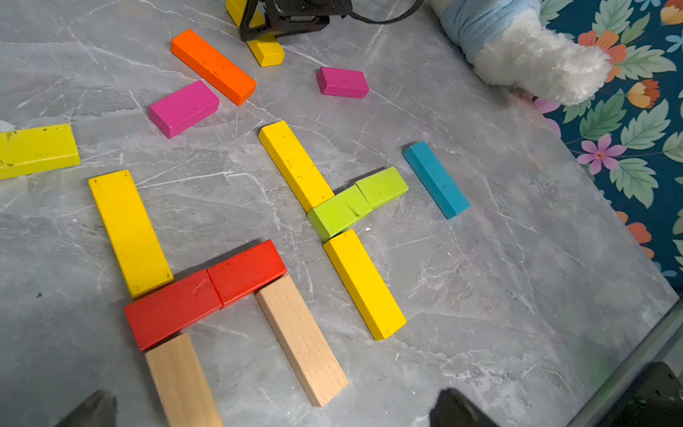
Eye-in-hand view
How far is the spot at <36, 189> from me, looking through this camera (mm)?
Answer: 207 millimetres.
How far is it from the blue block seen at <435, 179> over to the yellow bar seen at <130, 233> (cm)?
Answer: 32 centimetres.
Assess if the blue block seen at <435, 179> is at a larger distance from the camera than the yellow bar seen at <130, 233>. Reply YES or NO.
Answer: YES.
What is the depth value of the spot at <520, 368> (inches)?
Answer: 14 inches.
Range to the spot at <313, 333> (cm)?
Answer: 25 centimetres.
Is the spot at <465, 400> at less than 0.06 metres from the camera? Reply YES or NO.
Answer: NO.
